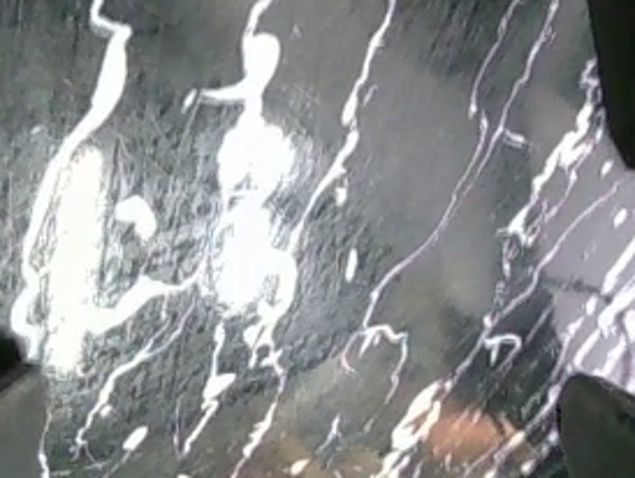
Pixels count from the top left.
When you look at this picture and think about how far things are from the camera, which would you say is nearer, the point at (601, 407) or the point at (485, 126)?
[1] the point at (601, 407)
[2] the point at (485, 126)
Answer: [1]
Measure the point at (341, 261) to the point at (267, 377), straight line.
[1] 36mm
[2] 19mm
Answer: [1]
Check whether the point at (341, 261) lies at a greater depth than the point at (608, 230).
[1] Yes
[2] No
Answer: [2]
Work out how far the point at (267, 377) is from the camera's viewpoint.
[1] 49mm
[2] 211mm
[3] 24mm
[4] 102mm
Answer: [2]
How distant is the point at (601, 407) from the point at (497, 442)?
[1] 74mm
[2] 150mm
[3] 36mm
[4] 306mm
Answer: [4]
